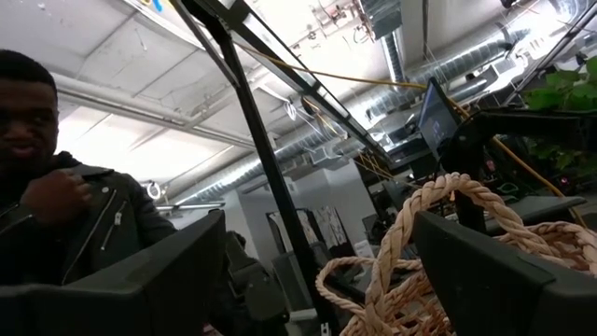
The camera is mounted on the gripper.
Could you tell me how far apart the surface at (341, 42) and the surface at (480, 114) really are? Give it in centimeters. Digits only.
316.5
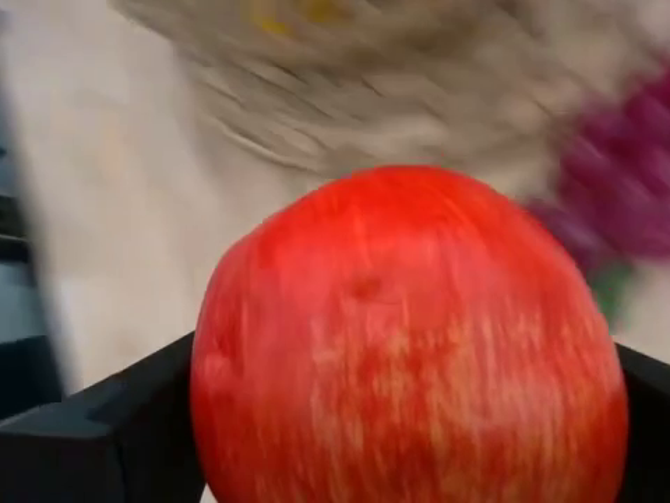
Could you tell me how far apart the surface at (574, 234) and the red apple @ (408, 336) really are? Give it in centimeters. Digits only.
13.3
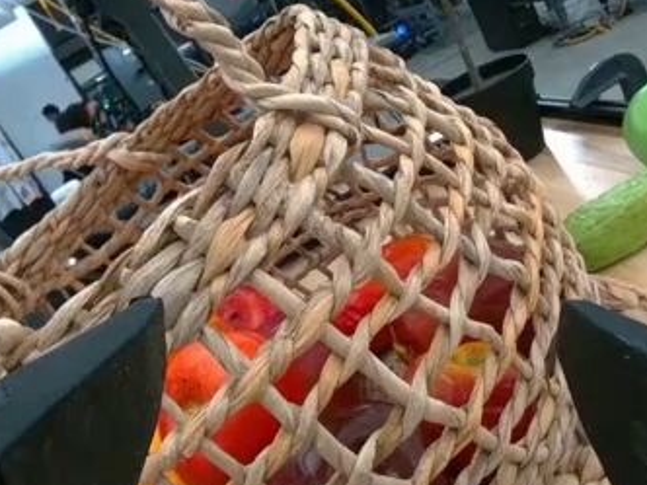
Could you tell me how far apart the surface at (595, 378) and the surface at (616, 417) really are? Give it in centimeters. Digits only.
0.7
